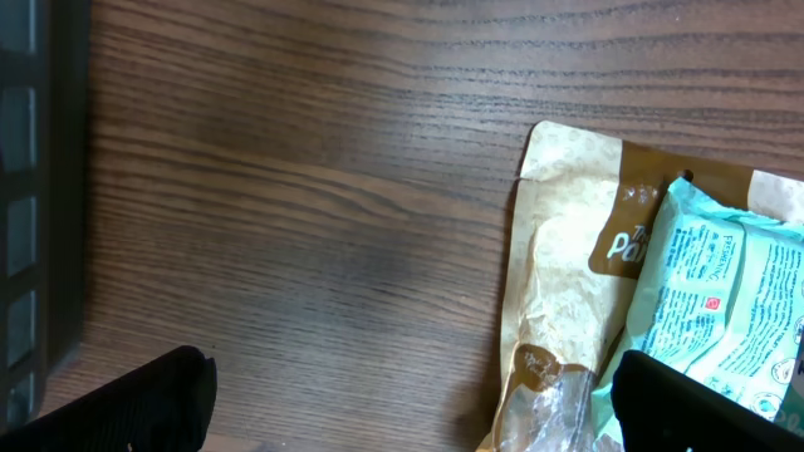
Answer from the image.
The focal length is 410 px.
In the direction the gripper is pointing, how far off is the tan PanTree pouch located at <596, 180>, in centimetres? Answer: Roughly 10.7 centimetres
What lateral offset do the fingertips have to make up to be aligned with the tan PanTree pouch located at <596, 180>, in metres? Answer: Right: 0.090 metres
